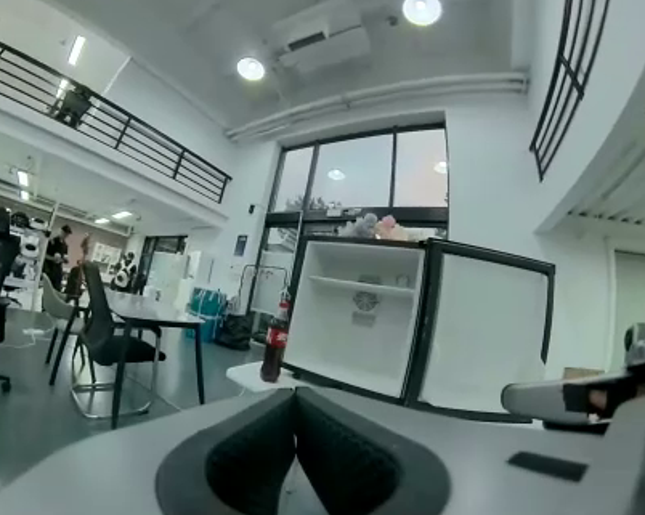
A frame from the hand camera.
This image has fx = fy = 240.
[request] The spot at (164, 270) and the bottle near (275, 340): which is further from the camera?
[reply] spot at (164, 270)
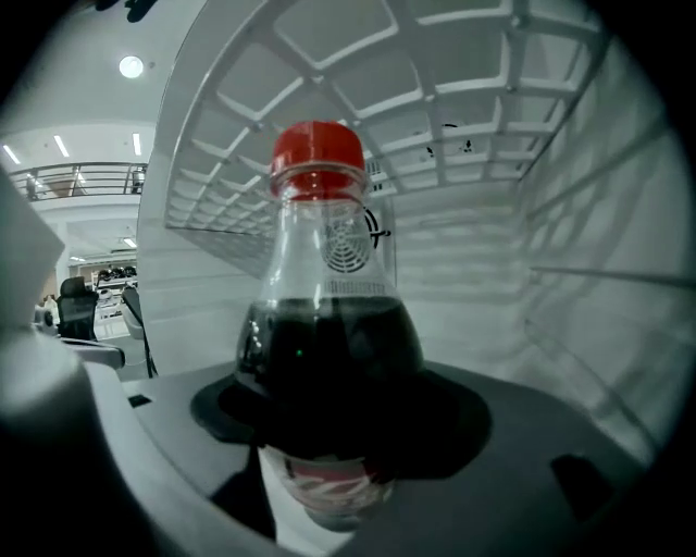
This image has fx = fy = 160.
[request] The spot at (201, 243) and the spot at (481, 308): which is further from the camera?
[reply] spot at (201, 243)
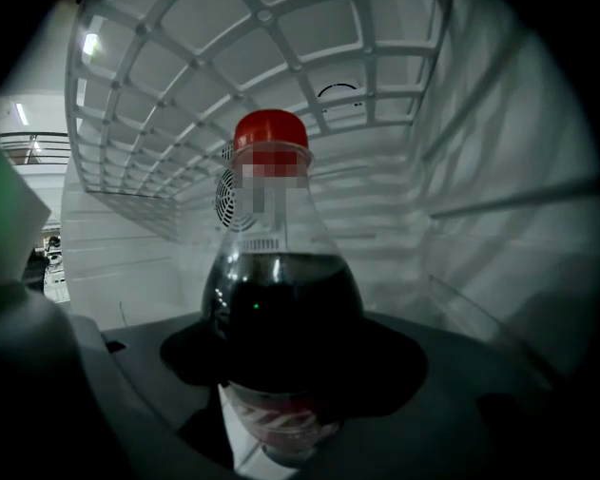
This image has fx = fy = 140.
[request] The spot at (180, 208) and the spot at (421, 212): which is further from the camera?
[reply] spot at (180, 208)
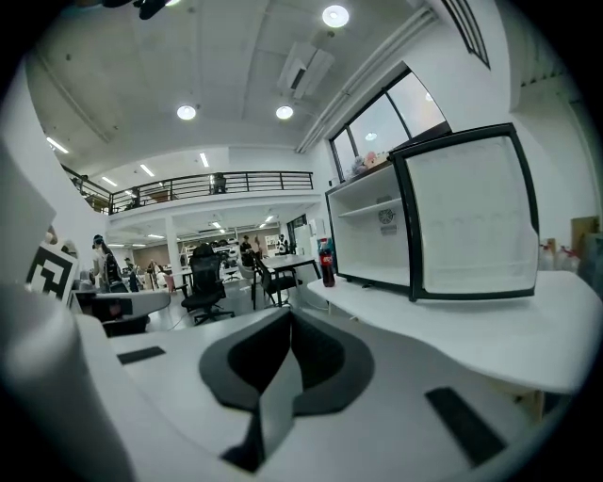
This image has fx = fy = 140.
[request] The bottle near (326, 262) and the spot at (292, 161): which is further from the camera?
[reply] spot at (292, 161)
